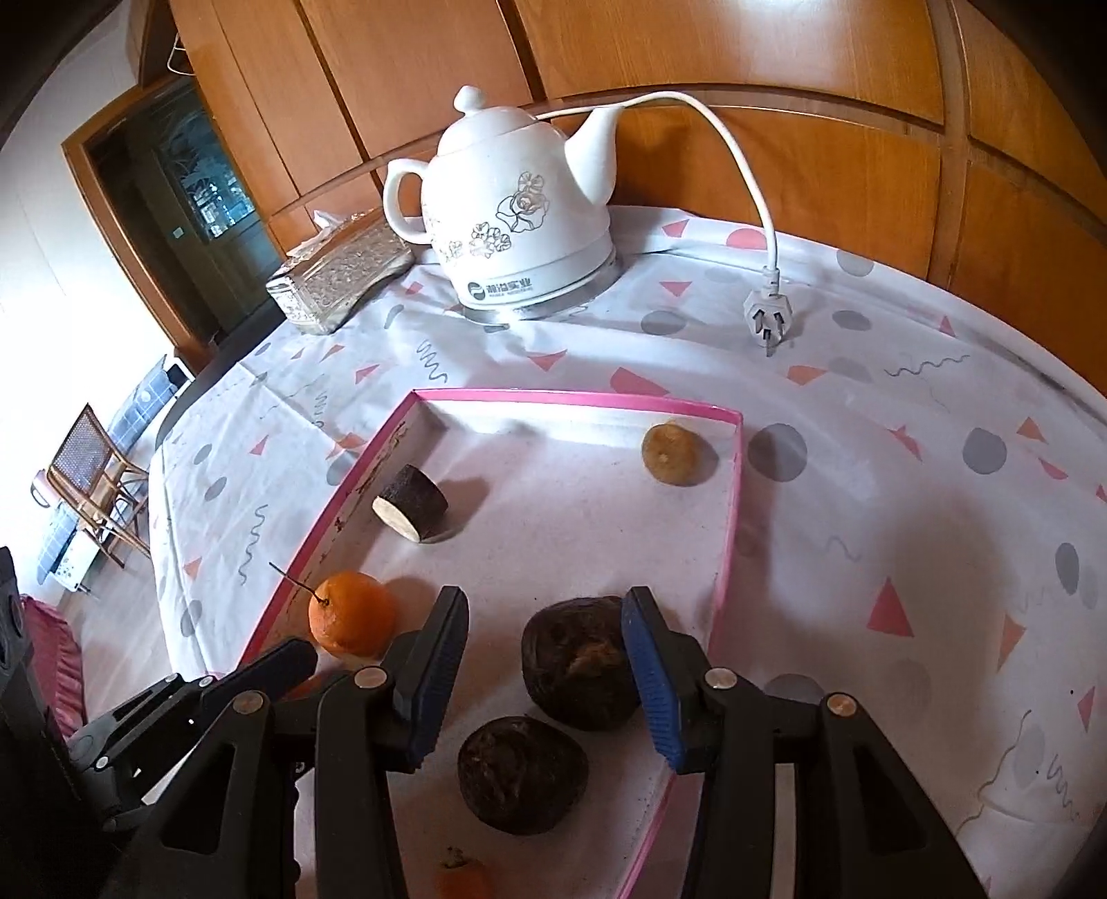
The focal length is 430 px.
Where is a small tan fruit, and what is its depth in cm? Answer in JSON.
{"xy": [668, 451], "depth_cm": 17.5}
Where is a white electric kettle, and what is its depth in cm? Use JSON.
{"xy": [515, 208], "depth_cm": 24.9}
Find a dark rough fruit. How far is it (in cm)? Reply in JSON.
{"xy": [582, 660], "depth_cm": 12.7}
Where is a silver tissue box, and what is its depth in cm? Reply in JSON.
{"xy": [338, 272], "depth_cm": 42.0}
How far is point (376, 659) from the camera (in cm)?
16.5
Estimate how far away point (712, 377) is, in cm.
20.7
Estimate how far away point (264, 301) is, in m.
3.108
